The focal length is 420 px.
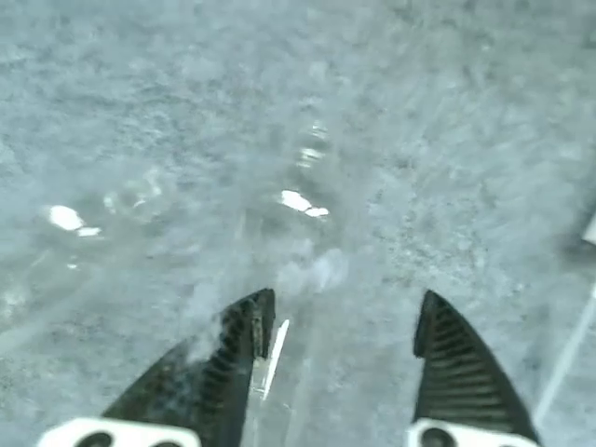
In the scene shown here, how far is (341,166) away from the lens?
0.142m

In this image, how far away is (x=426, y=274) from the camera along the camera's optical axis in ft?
0.483

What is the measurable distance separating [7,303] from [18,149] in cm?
5.9

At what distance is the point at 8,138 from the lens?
0.149 meters

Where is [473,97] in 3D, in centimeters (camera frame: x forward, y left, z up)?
(13.6, -5.3, 4.1)

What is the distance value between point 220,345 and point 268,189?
6.3 centimetres

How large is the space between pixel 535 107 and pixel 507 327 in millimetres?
75

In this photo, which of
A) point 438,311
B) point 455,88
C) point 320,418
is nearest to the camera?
point 438,311

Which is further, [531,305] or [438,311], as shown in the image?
[531,305]

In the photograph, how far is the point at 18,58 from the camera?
14.4cm

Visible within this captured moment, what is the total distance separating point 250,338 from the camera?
105 millimetres

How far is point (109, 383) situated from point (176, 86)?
4.55 inches

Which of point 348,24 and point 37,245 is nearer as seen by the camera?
point 348,24

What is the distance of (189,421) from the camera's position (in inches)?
3.05

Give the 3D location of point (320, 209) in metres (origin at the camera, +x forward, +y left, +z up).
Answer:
(0.146, -0.004, 0.005)

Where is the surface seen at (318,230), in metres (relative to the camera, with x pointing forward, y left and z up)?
(0.147, -0.003, -0.002)

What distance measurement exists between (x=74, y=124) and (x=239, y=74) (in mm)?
60

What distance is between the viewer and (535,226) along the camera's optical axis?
0.464ft

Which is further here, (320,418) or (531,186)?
(320,418)

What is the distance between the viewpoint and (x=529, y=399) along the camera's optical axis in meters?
0.153

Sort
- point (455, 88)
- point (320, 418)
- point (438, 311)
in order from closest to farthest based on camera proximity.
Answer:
point (438, 311)
point (455, 88)
point (320, 418)

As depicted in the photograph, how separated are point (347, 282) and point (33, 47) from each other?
13.5cm

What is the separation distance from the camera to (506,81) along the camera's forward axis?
0.134 m
